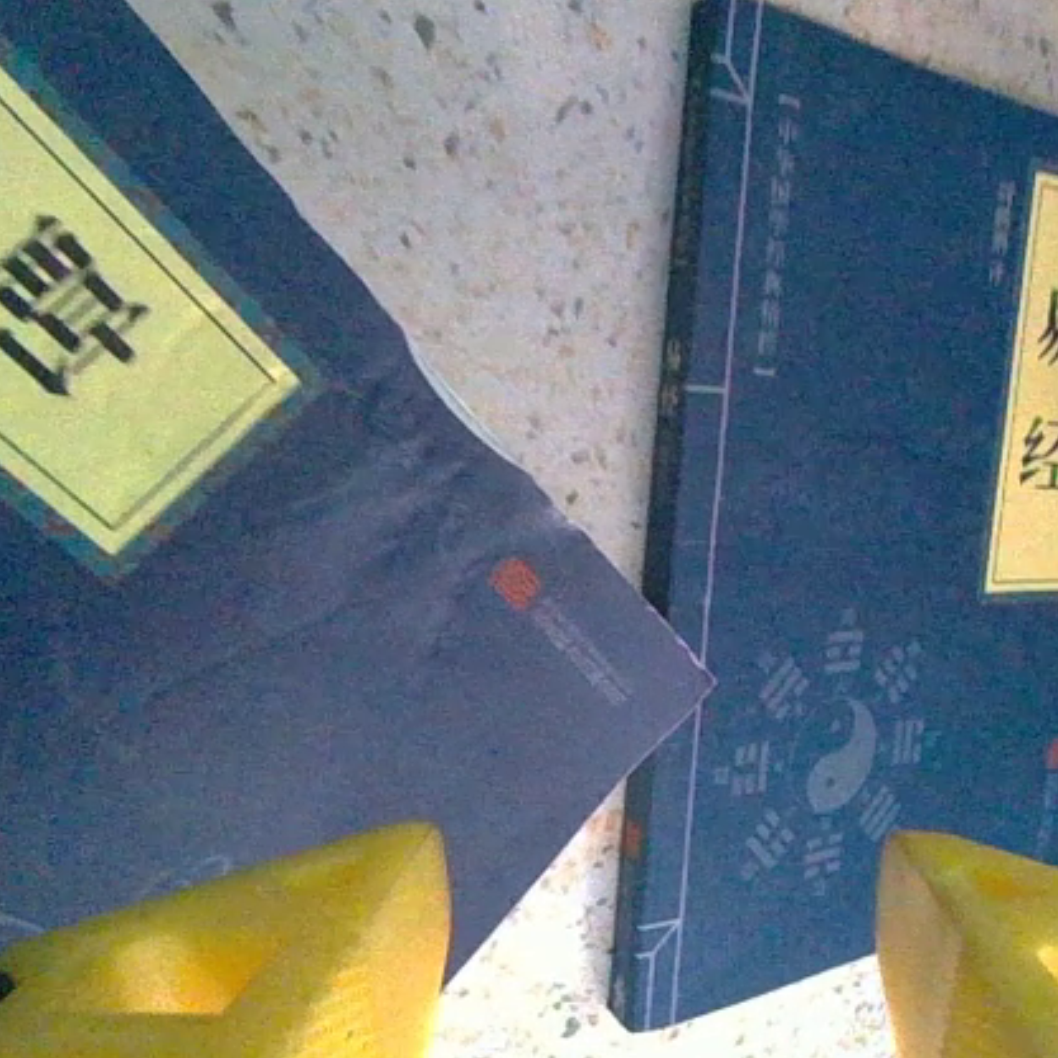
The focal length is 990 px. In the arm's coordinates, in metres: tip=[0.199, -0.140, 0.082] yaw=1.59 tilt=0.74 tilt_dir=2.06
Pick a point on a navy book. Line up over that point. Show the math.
Navy book: at (199, 607)
Spot straight below the gripper: (412, 718)
Offset right in the picture ~ -0.026 m
Offset up in the picture ~ 0.019 m
Picture right, in the arm's axes = (cos(yaw), sin(yaw)) = (cos(1.59), sin(1.59)) = (-0.019, 1.000)
Picture up, in the arm's axes = (-sin(yaw), cos(yaw)) = (-1.000, -0.019)
Move = offset right * picture right + offset up * picture up = -0.026 * (-0.019, 1.000) + 0.019 * (-1.000, -0.019) = (-0.019, -0.026) m
Target = tip + move = (0.199, -0.140) + (-0.019, -0.026) = (0.180, -0.166) m
Length of the move = sqrt((-0.019)**2 + (-0.026)**2) = 0.032 m
Lined up already (within 0.02 m)? 0.032 >= 0.02, so no
